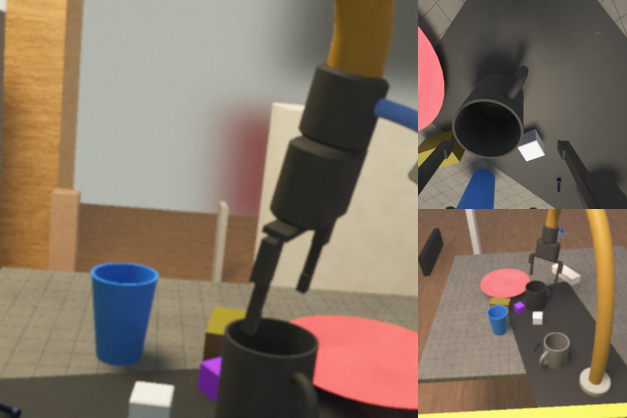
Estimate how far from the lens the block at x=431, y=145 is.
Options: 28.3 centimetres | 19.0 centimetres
28.3 centimetres
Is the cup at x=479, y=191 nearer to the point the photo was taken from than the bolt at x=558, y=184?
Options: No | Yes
Yes
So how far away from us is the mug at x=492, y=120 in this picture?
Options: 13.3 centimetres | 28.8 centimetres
28.8 centimetres
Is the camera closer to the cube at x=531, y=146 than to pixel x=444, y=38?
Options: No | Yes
No
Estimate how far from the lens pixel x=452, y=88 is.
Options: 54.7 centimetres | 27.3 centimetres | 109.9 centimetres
27.3 centimetres
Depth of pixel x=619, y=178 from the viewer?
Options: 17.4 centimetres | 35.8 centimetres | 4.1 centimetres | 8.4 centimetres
35.8 centimetres
